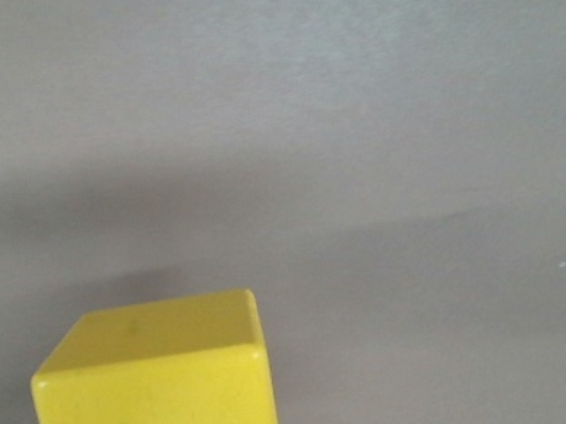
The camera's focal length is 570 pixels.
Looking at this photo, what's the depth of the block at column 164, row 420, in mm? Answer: 111
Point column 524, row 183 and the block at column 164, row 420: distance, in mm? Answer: 196
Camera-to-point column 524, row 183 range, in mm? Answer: 251
